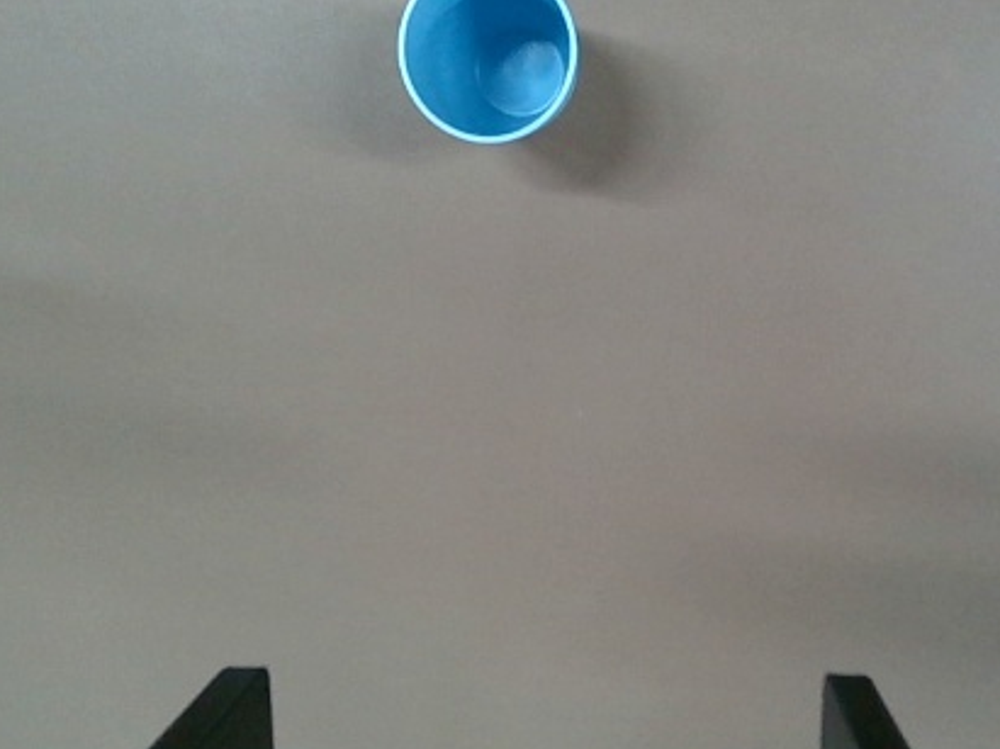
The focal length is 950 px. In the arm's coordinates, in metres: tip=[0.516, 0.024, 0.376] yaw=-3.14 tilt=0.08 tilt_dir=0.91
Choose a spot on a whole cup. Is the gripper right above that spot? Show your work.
Whole cup: at (490, 37)
Where the gripper would land: (623, 337)
Error right in the picture ≈ -0.070 m
Error up in the picture ≈ 0.164 m
Picture right, in the arm's axes = (cos(yaw), sin(yaw)) = (cos(-3.14), sin(-3.14)) = (-1.000, -0.002)
Picture up, in the arm's axes = (-sin(yaw), cos(yaw)) = (0.002, -1.000)
Move = error right · picture right + error up · picture up = -0.070 · (-1.000, -0.002) + 0.164 · (0.002, -1.000) = (0.070, -0.164) m
New position = tip + move = (0.516, 0.024) + (0.070, -0.164) = (0.586, -0.140) m
Distance to move = √(0.070² + (-0.164)²) = 0.178 m
Lined up (within 0.02 m)? 0.178 ≥ 0.02, so no
